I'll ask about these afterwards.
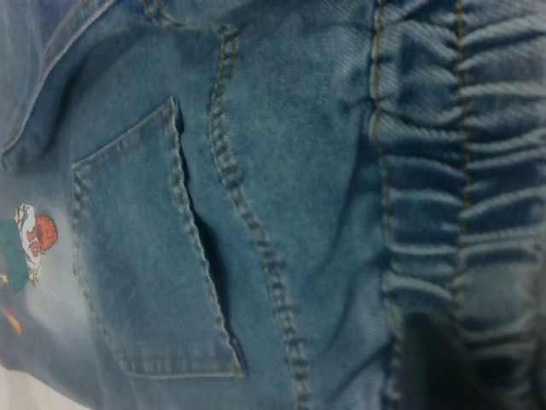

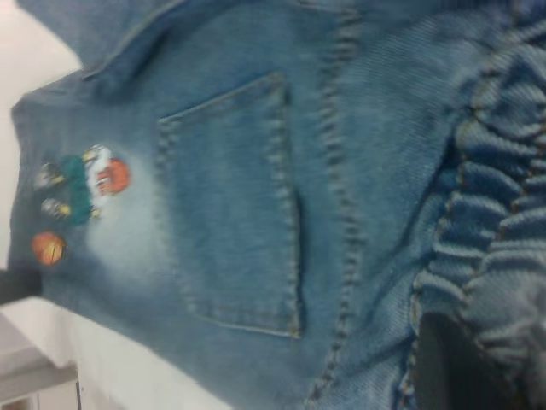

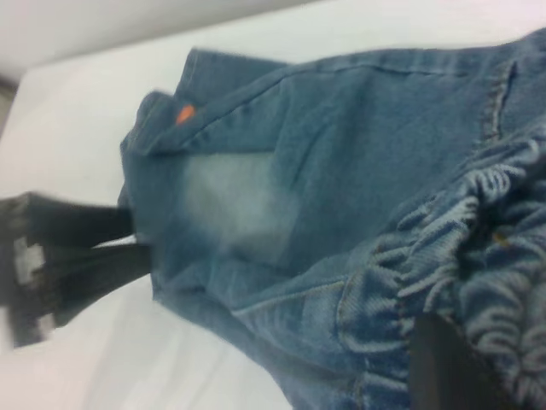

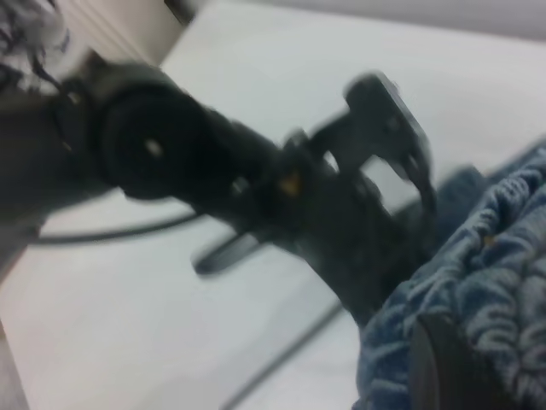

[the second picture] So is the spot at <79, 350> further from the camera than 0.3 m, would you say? yes
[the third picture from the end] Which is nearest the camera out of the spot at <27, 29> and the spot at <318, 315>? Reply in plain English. It looks like the spot at <318, 315> is nearer.
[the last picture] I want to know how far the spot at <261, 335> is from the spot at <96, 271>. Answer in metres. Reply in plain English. They're about 0.306 m apart.
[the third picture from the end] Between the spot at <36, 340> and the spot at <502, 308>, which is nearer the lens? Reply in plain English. The nearer one is the spot at <502, 308>.
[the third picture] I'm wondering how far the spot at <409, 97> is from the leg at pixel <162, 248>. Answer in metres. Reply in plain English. Best guess: 0.216 m.
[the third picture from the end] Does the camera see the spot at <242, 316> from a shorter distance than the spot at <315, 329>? no
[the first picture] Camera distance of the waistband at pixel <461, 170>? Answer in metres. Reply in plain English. The waistband at pixel <461, 170> sits about 0.112 m away.
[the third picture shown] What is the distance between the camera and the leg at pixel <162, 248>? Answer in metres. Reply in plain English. 0.411 m from the camera.
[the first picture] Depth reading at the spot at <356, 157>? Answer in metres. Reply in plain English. I'd estimate 0.132 m.
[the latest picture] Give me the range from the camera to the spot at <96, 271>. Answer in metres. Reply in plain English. Roughly 0.675 m.
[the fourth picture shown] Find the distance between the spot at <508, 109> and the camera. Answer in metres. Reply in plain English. Approximately 0.414 m.
